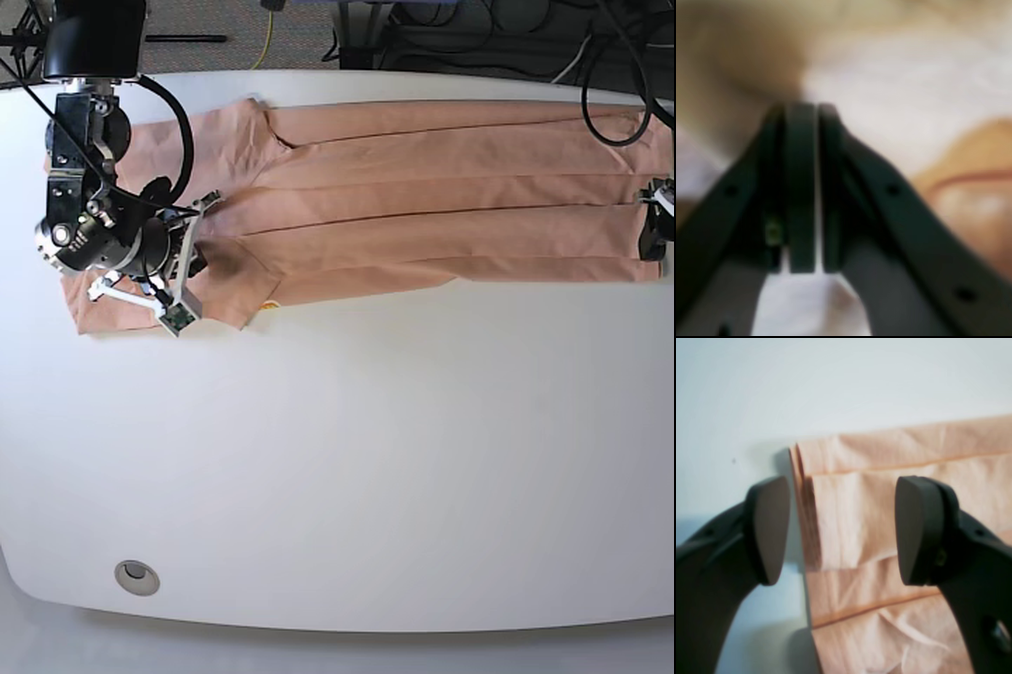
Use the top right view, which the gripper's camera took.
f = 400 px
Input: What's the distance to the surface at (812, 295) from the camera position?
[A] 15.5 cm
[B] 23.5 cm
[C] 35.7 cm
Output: A
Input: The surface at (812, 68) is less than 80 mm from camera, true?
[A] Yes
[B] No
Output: B
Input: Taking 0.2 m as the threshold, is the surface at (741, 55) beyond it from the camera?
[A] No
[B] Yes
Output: A
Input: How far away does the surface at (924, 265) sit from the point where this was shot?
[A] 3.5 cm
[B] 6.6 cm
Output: B
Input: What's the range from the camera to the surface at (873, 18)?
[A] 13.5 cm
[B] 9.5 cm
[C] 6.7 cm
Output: A
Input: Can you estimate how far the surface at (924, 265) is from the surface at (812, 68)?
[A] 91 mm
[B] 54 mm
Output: A
